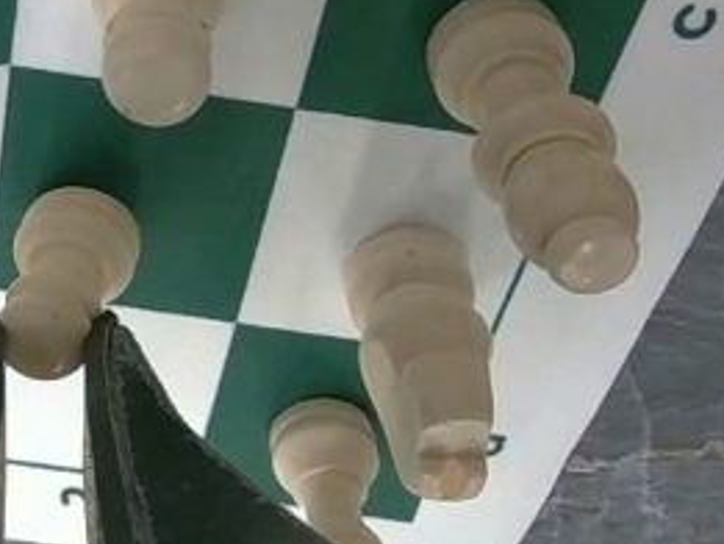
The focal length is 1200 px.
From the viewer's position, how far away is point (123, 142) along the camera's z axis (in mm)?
155

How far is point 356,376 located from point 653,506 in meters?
0.060

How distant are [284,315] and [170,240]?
0.022 meters

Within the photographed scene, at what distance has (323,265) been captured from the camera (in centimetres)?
17.3

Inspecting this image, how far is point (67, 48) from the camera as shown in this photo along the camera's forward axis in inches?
5.70

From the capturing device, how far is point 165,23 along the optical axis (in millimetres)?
122

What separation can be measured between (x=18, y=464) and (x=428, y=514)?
0.068 m

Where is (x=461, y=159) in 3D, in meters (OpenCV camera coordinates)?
(0.012, -0.015, 0.164)

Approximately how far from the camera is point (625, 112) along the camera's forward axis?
0.163 meters

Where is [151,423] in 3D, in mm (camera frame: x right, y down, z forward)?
(-19, 14, 107)

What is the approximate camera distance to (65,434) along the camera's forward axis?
18.7 cm

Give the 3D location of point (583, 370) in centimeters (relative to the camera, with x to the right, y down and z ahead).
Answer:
(3.1, 1.4, 19.2)

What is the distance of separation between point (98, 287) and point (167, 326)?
0.099ft

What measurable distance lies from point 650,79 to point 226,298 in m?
0.063

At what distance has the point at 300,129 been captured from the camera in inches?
6.21

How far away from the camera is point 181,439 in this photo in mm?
104

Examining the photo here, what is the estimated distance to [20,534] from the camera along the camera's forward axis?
202 millimetres

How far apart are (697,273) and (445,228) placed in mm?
37
